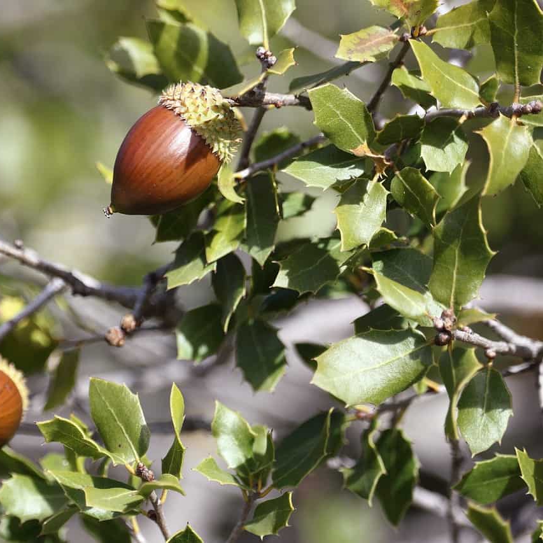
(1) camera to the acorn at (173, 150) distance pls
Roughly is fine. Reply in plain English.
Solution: The depth is 9 inches.
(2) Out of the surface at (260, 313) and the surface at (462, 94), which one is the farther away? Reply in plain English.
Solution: The surface at (260, 313), it's more distant.
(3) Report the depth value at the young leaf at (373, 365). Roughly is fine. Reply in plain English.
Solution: Approximately 8 inches.
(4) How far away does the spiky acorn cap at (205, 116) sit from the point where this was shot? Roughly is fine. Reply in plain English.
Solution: 9 inches, roughly.
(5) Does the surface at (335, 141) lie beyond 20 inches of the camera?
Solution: No.
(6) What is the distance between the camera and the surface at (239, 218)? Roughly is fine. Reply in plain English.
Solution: That's 9 inches.
